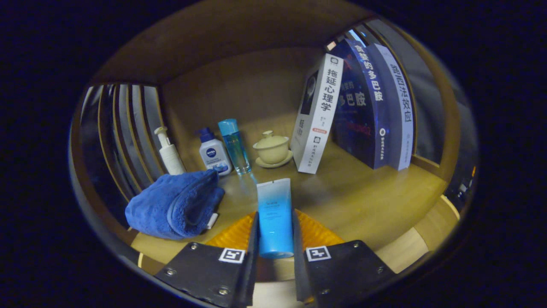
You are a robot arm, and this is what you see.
Input: 40 cm — is the point at (379,174) closer than that to the camera? Return a boolean.
Output: true
Input: How distant is the point at (351,252) from the white pump bottle seen at (169,152)? Give it in cm.
Output: 35.5 cm
Input: For the log: distance between the wooden countertop seen at (363,192) and the blue cap seen at (206,135)? Give it in cm.
Output: 32.8 cm
Input: Which is closer to where the photo was taken from, the white pump bottle seen at (169,152) or the wooden countertop seen at (363,192)?
Output: the wooden countertop
Input: The saucer seen at (276,165) closer than 12 cm to the lens? Return a boolean.
Output: false
Input: Give me the range from the camera to the wooden back wall seen at (239,89). Give it in cm.
Output: 31.3 cm
Input: Is the gap between the camera and the folded blue towel seen at (177,203) smaller than 30 cm? Return a boolean.
Output: true
